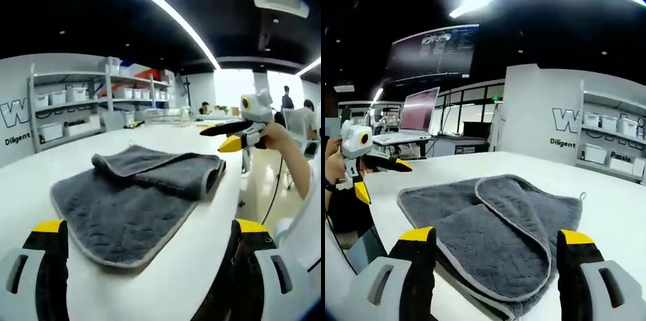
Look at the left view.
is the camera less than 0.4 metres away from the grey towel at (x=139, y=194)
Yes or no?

Yes.

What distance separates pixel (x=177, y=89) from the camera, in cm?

495.7

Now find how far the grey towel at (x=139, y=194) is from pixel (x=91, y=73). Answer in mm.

2667

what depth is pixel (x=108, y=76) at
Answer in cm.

225.6

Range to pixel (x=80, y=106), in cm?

248.2

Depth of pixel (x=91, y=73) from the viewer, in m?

1.989

